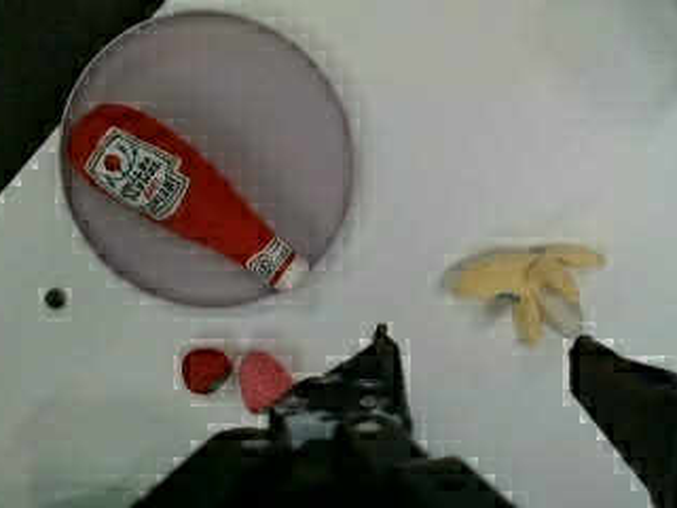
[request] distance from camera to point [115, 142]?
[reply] 20.4 inches
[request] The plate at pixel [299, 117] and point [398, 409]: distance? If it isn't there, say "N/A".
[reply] 18.9 inches
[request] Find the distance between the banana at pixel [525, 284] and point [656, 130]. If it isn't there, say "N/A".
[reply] 7.4 inches
